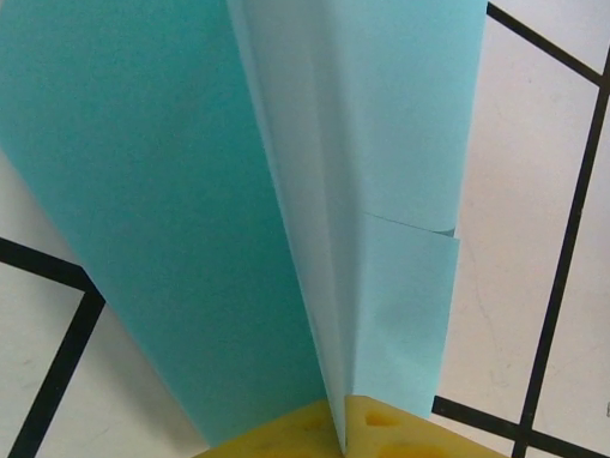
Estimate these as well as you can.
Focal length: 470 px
- the spot at (246, 218) observed depth: 9.7 centimetres
- the spot at (187, 249) observed depth: 9.3 centimetres
- the spot at (473, 215) observed depth: 11.3 centimetres
- the spot at (64, 162) observed depth: 9.0 centimetres
- the spot at (330, 145) observed depth: 10.4 centimetres
- the spot at (177, 347) observed depth: 9.0 centimetres
- line length the spot at (64, 162) to the spot at (246, 218): 3.5 centimetres
